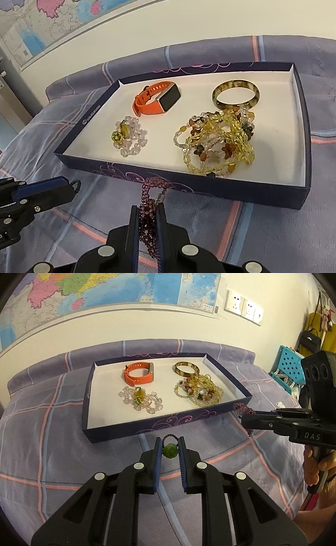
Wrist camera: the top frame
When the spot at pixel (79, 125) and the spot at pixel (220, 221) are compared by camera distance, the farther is the spot at pixel (79, 125).
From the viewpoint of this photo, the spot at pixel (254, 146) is 19.1 cm away.
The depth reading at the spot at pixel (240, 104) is 22.7 cm.
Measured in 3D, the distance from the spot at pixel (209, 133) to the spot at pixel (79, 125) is 20.0 cm.
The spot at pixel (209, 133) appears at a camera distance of 20.8 cm.
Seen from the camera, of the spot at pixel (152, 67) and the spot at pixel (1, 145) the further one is the spot at pixel (1, 145).
